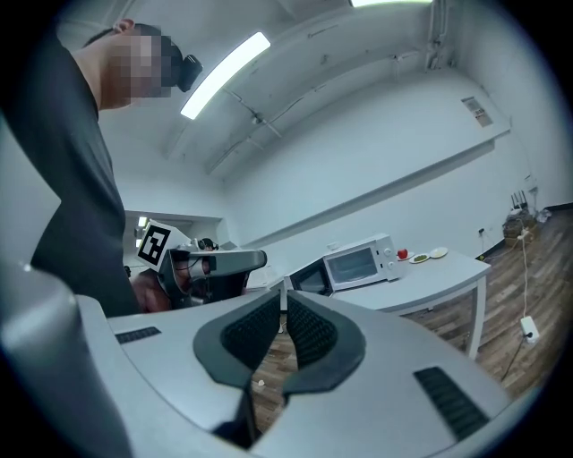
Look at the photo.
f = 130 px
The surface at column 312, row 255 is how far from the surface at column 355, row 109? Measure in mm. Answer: ~2357 millimetres
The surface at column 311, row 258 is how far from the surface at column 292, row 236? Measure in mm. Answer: ~460 millimetres
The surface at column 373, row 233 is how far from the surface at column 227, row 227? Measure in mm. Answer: ~2520 millimetres
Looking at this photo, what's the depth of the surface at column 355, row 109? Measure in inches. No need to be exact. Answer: The camera is 60 inches from the surface at column 355, row 109.
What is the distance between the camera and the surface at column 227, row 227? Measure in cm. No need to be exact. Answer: Depth: 259 centimetres.
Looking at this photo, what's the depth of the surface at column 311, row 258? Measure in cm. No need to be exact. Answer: I'd say 203 centimetres.
